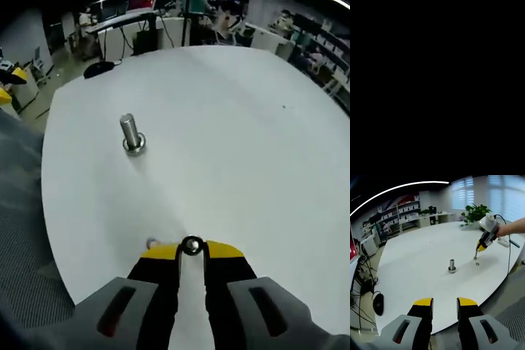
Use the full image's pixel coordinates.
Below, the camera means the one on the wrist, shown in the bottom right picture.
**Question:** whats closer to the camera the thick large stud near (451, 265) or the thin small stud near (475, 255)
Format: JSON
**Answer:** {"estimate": "thick large stud"}

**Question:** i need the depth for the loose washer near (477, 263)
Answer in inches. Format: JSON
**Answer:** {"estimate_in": 15.4}

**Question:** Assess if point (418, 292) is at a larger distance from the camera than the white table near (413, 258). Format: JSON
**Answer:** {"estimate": false}

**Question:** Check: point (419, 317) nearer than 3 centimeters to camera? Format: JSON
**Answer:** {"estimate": false}

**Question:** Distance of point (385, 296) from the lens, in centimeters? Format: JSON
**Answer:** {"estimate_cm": 29.1}

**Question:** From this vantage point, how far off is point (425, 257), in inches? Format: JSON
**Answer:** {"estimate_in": 19.0}

